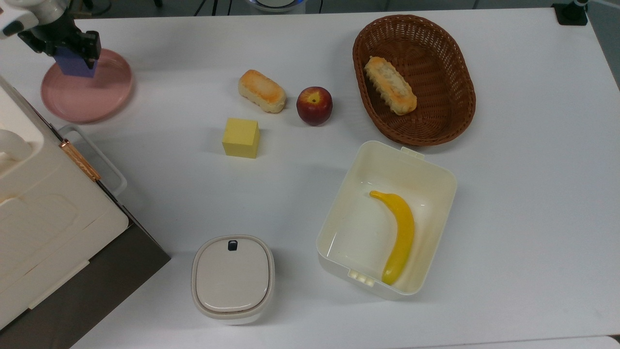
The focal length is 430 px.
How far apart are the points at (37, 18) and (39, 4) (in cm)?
3.2
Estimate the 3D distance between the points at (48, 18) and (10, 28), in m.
0.058
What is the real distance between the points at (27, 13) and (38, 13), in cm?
1.6
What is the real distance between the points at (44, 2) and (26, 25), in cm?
5.5
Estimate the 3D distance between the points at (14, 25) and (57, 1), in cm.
7.7
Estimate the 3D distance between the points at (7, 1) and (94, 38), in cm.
15.7
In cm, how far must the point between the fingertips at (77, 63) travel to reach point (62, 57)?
2.9
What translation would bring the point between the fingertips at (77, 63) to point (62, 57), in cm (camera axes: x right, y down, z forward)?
-2.6, -0.9, -1.0
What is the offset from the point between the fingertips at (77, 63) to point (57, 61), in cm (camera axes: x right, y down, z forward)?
-2.9, 0.3, -2.2
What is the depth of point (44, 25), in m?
0.734
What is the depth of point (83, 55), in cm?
85.1
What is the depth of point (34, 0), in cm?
67.2
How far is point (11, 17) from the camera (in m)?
0.681
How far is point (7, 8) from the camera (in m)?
0.681
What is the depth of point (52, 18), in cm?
71.9
